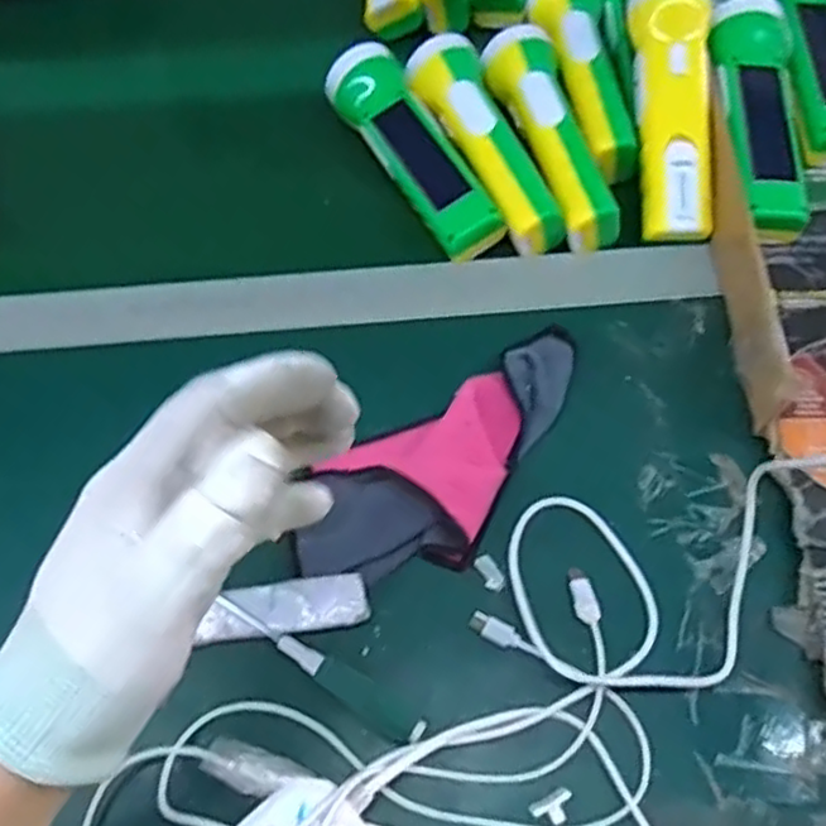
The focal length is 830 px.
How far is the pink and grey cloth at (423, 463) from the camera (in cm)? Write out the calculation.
Opposite edges: (293, 545), (573, 372)
Actual size ≈ 18.0 cm
Size in pixels = √((573 - 293)² + (545 - 372)²) = 329 px
Depth = focal length · actual size / size in pixels = 830 · 18.0 / 329 = 45.4 cm
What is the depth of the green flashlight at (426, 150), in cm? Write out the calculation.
Opposite edges: (345, 51), (480, 254)
Actual size ≈ 16.1 cm
Size in pixels = √((480 - 345)² + (254 - 51)²) = 244 px
Depth = focal length · actual size / size in pixels = 830 · 16.1 / 244 = 54.8 cm
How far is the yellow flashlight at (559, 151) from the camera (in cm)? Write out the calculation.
Opposite edges: (504, 28), (595, 249)
Actual size ≈ 16.0 cm
Size in pixels = √((595 - 504)² + (249 - 28)²) = 239 px
Depth = focal length · actual size / size in pixels = 830 · 16.0 / 239 = 55.6 cm
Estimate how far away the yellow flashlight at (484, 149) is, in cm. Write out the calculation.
Opposite edges: (424, 41), (557, 246)
Actual size ≈ 16.3 cm
Size in pixels = √((557 - 424)² + (246 - 41)²) = 244 px
Depth = focal length · actual size / size in pixels = 830 · 16.3 / 244 = 55.4 cm
